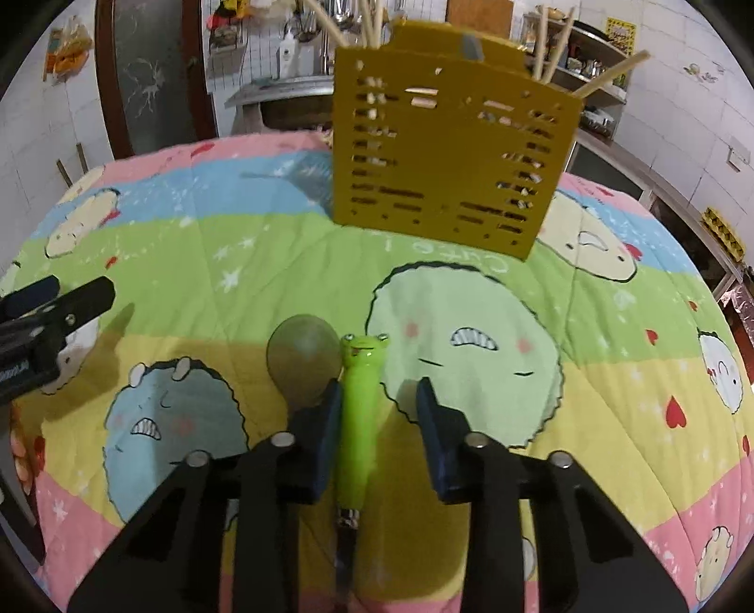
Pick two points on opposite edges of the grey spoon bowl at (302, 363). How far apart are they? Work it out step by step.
Physical size ≈ 3.7 cm
Edges: (270, 376), (341, 343)
Size in the image = √((341 - 270)² + (376 - 343)²) = 78 px
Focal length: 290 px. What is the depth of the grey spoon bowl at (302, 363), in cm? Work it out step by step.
Depth = focal length × physical size / size in the image = 290 × 3.7 / 78 = 13.8 cm
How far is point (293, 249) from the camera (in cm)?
18.2
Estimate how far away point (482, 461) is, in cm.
6.8
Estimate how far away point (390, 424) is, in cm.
11.8
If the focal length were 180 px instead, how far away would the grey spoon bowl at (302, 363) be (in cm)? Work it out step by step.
Depth = focal length × physical size / size in the image = 180 × 3.7 / 78 = 8.5 cm
